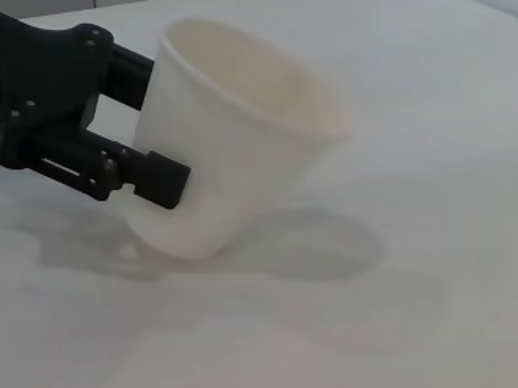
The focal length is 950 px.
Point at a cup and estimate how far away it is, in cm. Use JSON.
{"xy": [236, 110], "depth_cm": 35.7}
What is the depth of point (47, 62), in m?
0.379
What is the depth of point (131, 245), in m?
0.434
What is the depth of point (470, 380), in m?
0.345
